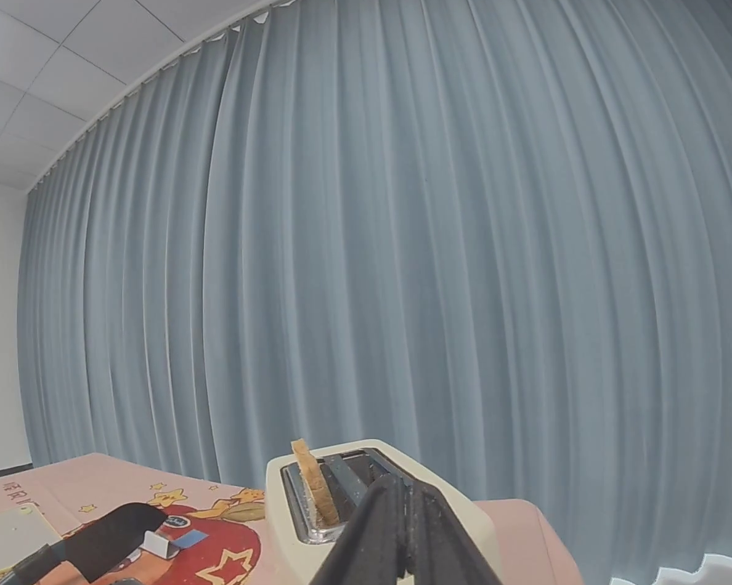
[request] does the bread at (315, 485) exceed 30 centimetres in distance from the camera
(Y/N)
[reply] N
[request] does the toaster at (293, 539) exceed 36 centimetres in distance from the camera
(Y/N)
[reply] N
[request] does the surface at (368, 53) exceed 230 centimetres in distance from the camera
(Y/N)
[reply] N
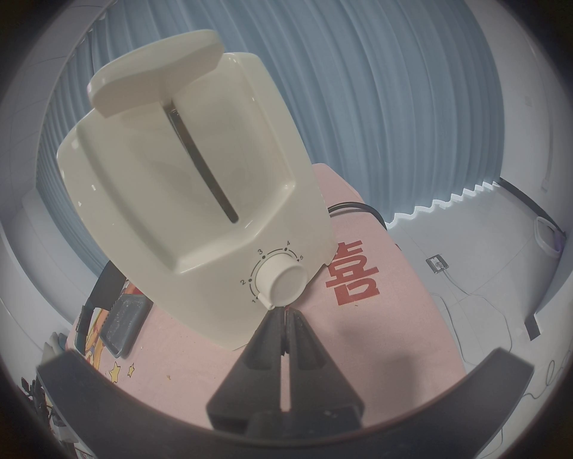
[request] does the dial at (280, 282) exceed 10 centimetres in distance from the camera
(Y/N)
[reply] N
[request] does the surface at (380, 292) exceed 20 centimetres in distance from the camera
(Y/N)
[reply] N
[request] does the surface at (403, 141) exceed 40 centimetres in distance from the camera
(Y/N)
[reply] Y
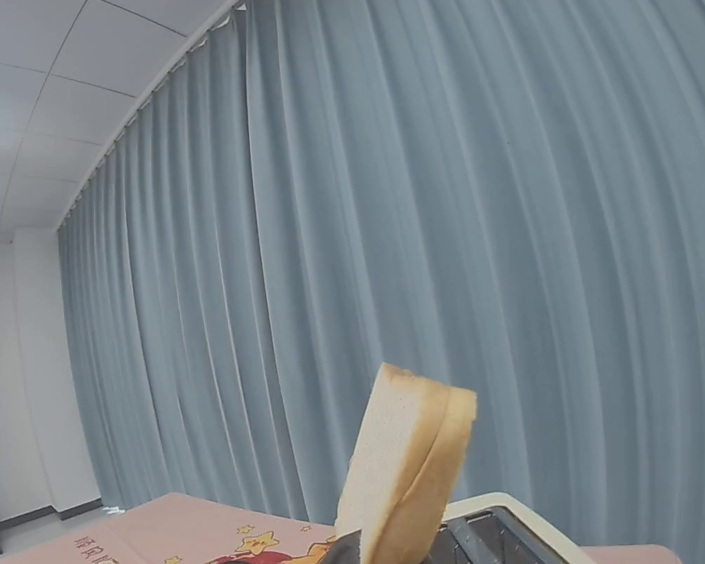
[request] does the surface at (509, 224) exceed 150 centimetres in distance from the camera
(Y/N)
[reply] N
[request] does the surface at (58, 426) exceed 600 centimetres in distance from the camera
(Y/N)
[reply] N
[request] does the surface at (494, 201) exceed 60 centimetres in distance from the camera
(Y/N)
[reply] Y
